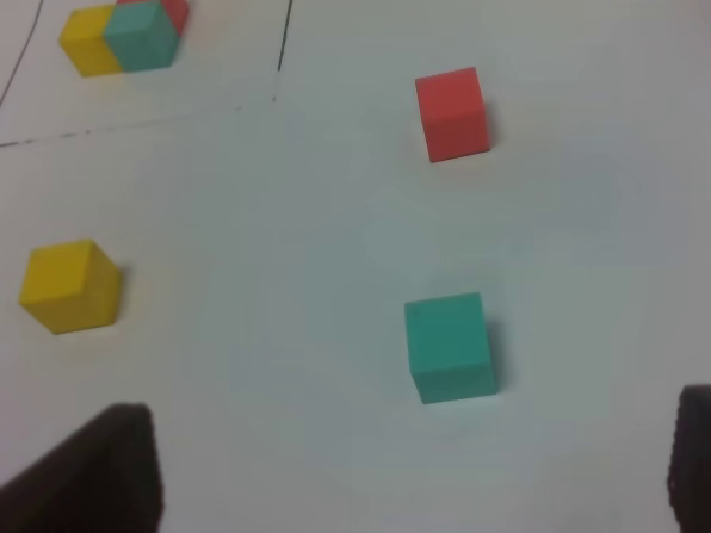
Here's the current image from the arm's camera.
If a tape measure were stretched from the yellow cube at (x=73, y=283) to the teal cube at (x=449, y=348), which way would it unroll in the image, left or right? right
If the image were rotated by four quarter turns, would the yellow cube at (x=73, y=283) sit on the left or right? left
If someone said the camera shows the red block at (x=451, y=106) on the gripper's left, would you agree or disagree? disagree
